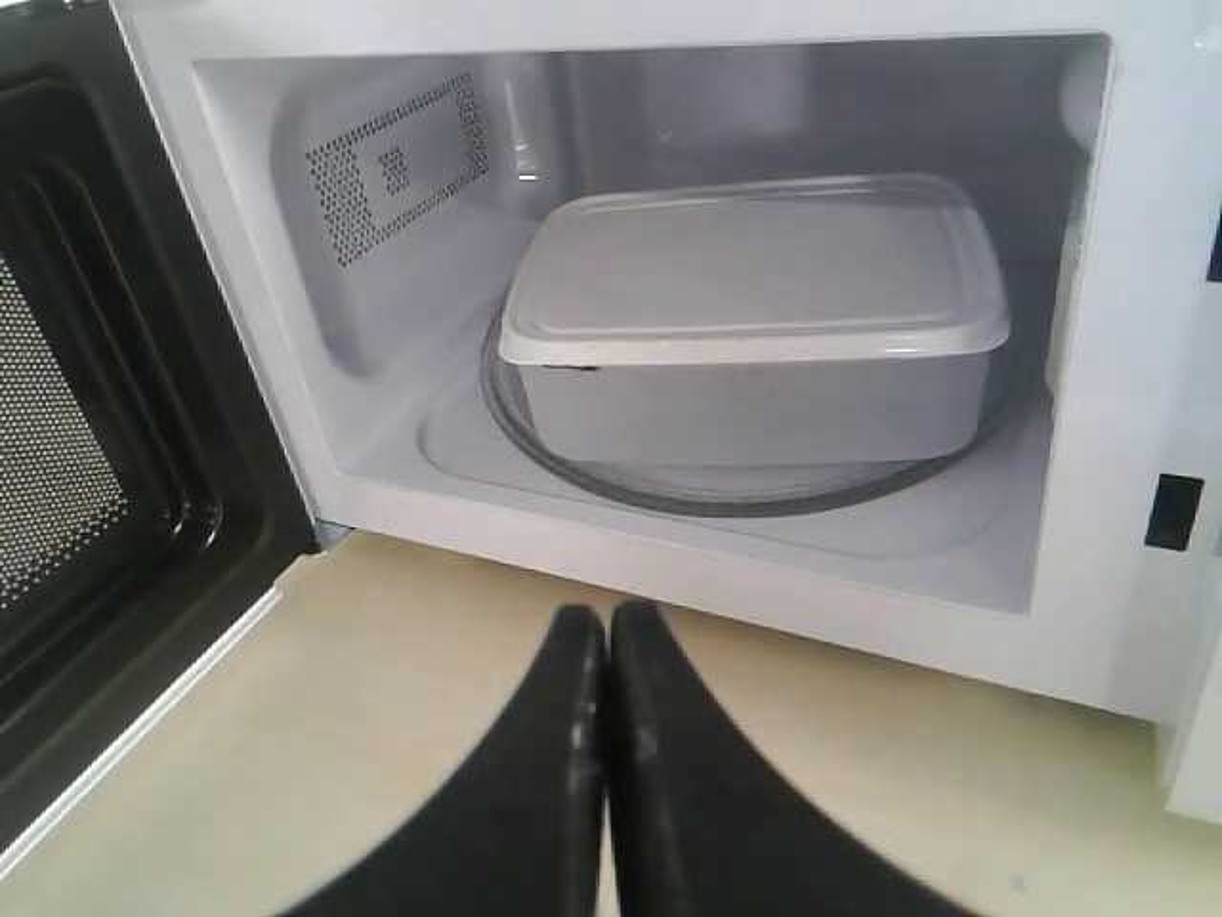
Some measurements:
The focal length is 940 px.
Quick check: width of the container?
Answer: Around 18.0 cm across.
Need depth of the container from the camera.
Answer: Approximately 33.3 cm.
